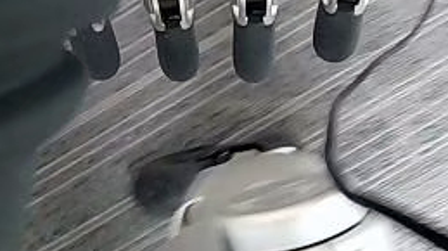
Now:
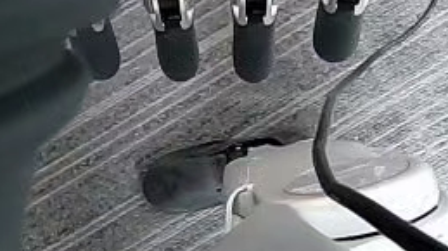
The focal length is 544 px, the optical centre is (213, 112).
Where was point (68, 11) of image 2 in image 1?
on the gripper
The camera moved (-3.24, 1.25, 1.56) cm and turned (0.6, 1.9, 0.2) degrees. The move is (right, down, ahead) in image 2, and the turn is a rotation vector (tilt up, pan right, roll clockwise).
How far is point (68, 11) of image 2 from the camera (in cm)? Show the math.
In image 1: it moves with the camera, so can't triangulate
Estimated depth ≈ 6.7 cm
